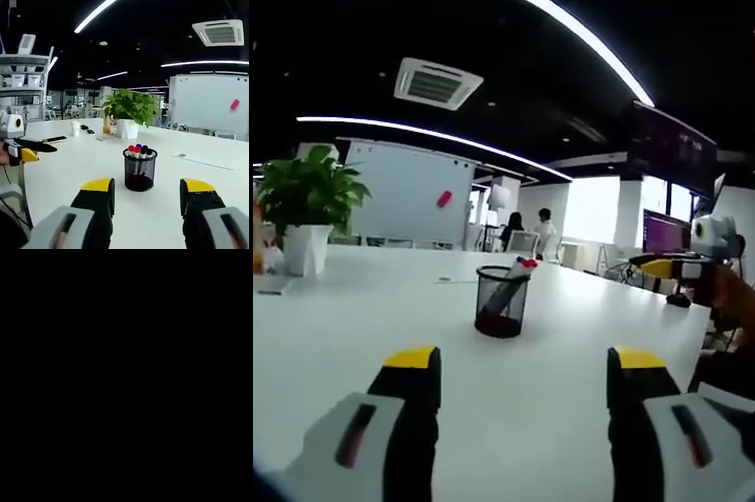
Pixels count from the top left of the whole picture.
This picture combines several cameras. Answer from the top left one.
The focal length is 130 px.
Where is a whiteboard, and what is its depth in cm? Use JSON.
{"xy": [211, 103], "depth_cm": 120.5}
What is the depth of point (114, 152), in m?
0.59
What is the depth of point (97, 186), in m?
0.08
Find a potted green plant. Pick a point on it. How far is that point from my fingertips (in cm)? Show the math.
Where the fingertips would meet: pixel (152, 175), depth ≈ 12.8 cm
Potted green plant: pixel (130, 110), depth ≈ 76.0 cm
Ahead = object depth - fingertip depth = 76.0 - 12.8 = 63.2 cm
Right of the fingertips ≈ -8.1 cm
Down from the fingertips ≈ -12.8 cm
Total distance = √(ahead² + right² + down²) = √(63.2² + (-8.1)² + (-12.8)²) = 65.0 cm
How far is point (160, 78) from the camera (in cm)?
528.9
